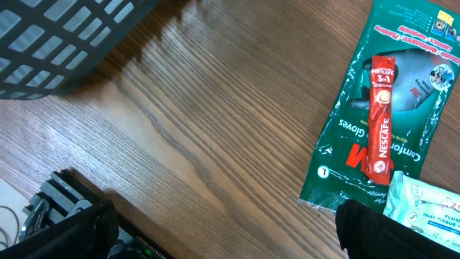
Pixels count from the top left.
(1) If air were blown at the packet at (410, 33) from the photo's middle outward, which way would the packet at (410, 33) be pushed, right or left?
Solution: Right
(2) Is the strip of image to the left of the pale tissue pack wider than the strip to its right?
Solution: Yes
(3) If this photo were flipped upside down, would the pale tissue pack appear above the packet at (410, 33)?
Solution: Yes
